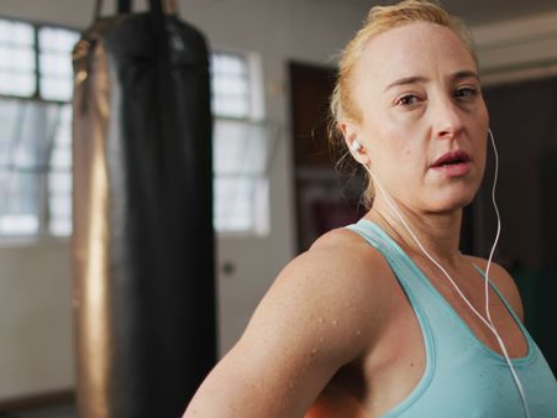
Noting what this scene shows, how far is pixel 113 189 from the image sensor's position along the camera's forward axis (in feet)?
7.17

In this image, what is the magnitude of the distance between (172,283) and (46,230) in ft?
12.1

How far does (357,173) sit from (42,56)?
4.74 metres

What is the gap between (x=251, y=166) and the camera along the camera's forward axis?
682cm

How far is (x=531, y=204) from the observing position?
743cm

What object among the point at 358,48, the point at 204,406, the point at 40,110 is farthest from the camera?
the point at 40,110

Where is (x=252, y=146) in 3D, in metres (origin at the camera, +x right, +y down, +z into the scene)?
(-0.21, -0.51, 6.78)

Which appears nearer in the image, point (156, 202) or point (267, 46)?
point (156, 202)

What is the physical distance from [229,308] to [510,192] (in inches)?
114

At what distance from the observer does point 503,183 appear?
7.69 m

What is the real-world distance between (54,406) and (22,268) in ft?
3.13

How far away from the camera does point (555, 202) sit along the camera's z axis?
7.22 metres

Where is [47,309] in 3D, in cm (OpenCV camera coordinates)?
(-153, 67, 550)

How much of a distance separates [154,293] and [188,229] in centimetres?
20

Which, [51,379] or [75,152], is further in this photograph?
[51,379]

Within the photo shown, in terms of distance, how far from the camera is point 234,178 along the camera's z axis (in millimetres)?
6763

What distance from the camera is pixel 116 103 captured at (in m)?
2.24

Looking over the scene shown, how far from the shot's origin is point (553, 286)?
687 cm

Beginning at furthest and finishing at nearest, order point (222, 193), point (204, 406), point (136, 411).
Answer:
point (222, 193) > point (136, 411) > point (204, 406)

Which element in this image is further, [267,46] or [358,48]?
[267,46]

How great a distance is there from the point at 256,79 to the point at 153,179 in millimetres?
4737

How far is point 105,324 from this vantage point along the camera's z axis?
2.13 m

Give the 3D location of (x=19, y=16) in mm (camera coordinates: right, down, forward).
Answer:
(-1683, -1246, 5395)
